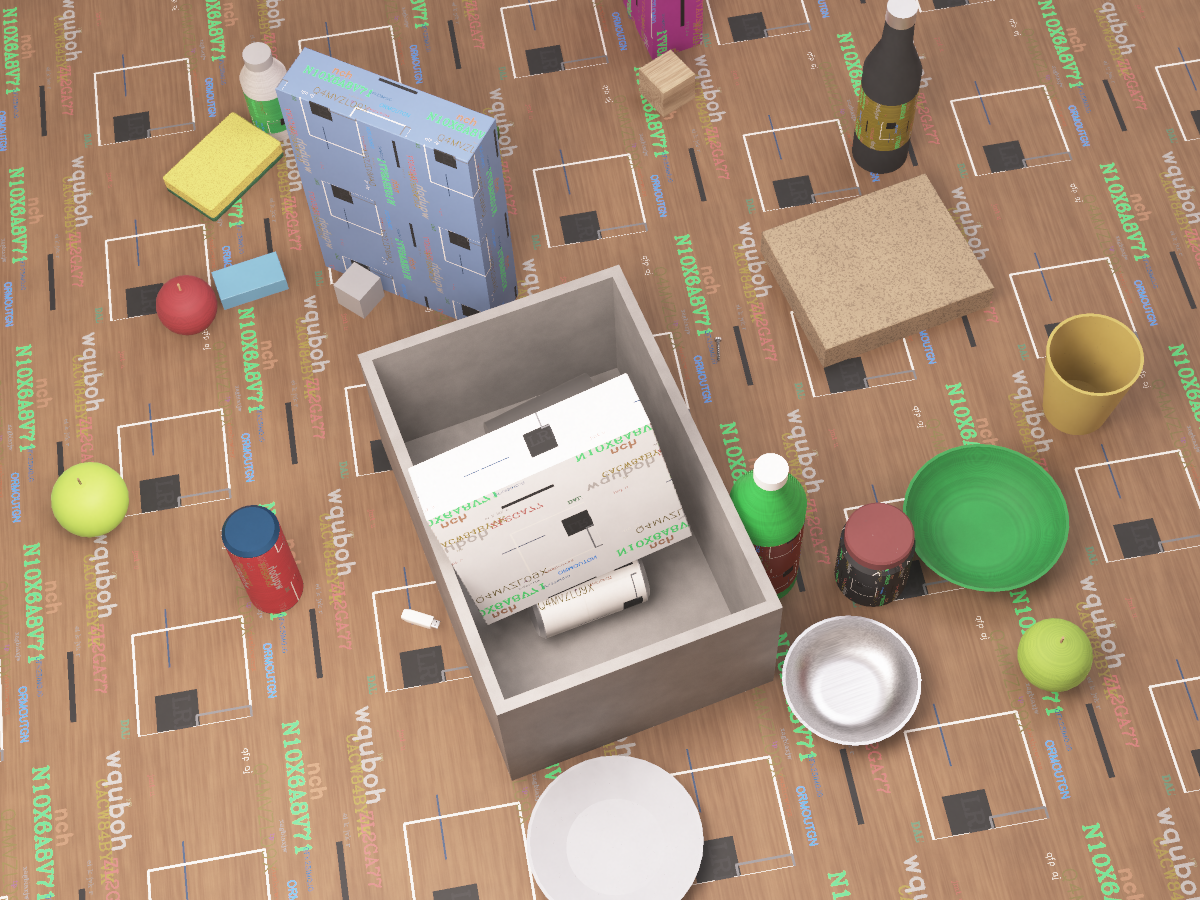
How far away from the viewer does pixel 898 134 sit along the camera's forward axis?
1992mm

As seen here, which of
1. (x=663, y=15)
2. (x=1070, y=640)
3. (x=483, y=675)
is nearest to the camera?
(x=483, y=675)

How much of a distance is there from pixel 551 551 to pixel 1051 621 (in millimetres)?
463

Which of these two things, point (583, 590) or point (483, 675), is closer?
point (483, 675)

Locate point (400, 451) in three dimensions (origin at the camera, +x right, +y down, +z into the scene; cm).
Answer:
(-17.9, 0.1, 171.3)

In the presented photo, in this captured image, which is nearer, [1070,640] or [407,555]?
[1070,640]

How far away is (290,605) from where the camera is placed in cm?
182.0

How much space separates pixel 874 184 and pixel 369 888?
0.907m

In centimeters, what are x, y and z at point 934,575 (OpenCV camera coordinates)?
(32.0, 12.0, 182.3)

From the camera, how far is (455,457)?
161.9 centimetres

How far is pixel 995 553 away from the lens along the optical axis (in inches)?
71.96

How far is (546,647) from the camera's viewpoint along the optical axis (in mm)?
1798

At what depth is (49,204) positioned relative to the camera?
206.6 centimetres

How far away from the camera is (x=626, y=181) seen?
6.742ft

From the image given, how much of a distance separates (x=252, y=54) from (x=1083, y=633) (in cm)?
102.9

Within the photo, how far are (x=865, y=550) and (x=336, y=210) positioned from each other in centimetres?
62.5

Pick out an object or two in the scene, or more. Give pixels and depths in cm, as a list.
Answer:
- box (401, 185): 179.9 cm
- cup (1088, 367): 189.6 cm

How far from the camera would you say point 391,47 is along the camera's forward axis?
7.066 feet
